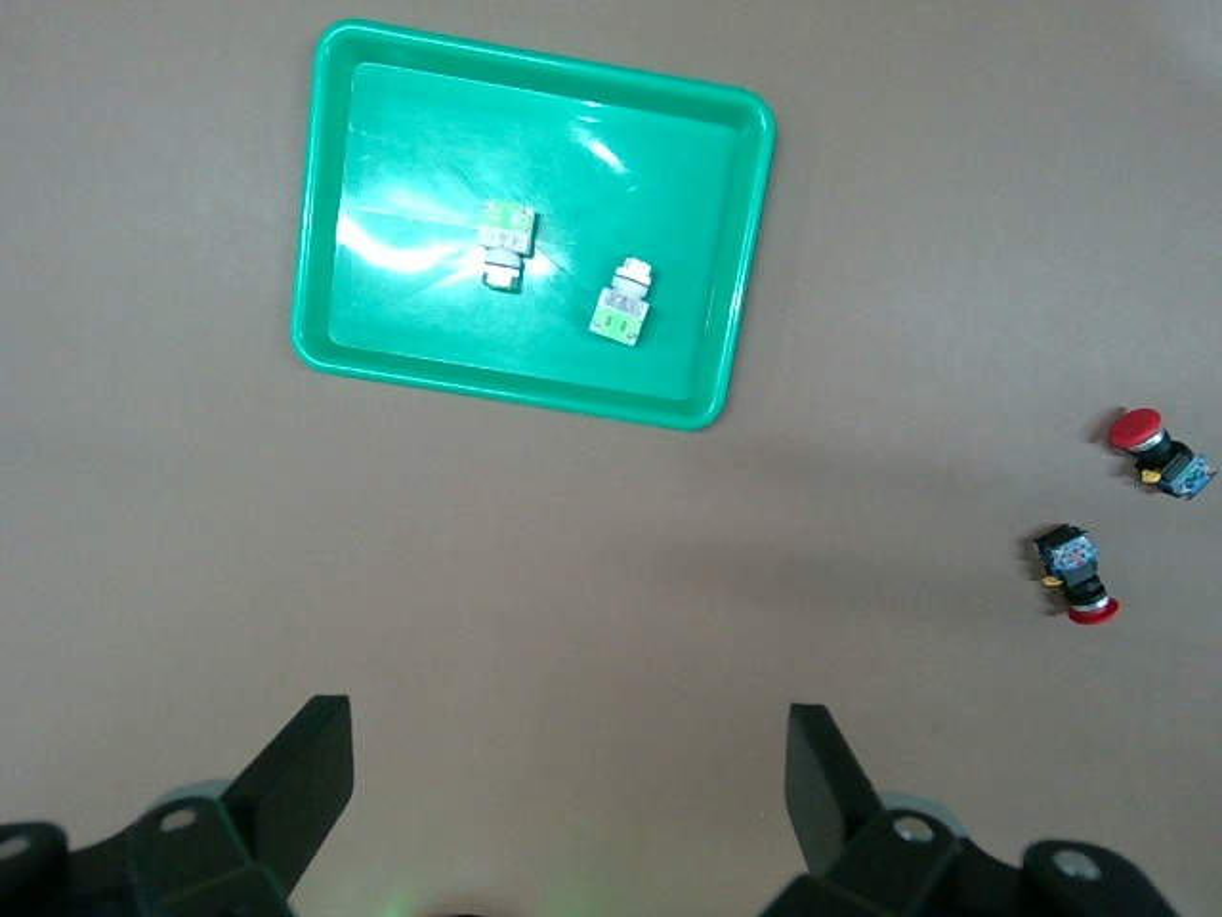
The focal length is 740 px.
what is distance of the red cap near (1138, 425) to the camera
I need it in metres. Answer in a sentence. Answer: Measured from the camera, the red cap near (1138, 425) is 0.585 metres away.
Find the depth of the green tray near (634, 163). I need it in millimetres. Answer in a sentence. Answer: Looking through the camera, the green tray near (634, 163) is about 564 millimetres away.
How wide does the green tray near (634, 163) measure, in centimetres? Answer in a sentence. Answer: The width of the green tray near (634, 163) is 33.6 centimetres.
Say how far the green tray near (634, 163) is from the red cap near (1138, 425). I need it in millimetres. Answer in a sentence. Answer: From the green tray near (634, 163) to the red cap near (1138, 425) it is 449 millimetres.
